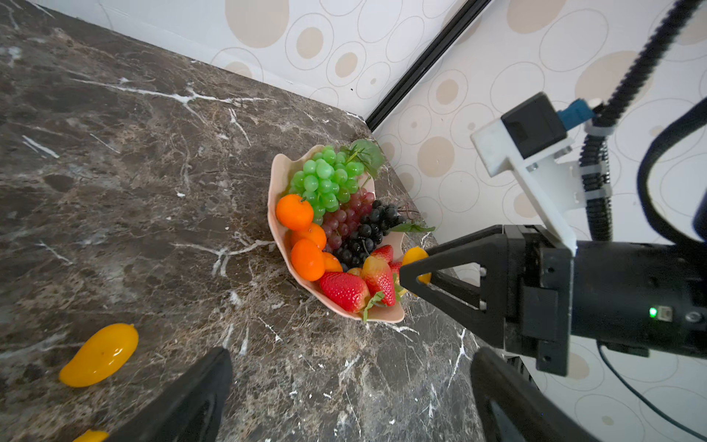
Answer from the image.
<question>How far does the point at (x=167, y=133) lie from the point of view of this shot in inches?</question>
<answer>11.7 in</answer>
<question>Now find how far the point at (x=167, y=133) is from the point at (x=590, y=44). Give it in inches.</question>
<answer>29.9 in</answer>
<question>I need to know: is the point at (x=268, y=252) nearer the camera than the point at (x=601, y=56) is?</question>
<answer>yes</answer>
